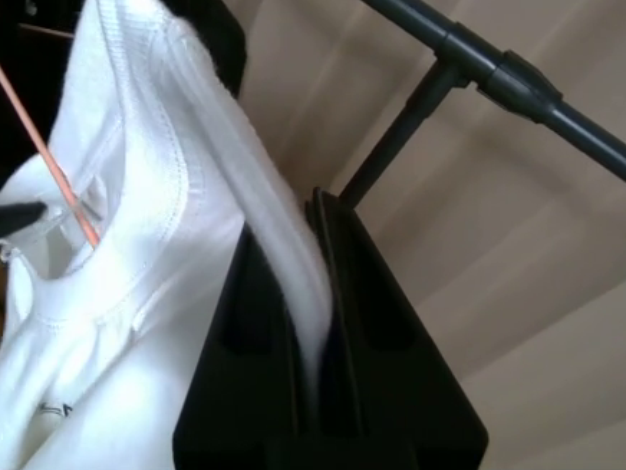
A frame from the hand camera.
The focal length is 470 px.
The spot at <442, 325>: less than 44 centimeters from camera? no
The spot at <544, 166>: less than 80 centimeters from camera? yes
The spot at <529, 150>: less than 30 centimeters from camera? no
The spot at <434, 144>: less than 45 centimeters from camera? no
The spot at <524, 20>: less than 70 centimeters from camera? yes
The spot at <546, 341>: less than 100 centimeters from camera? yes
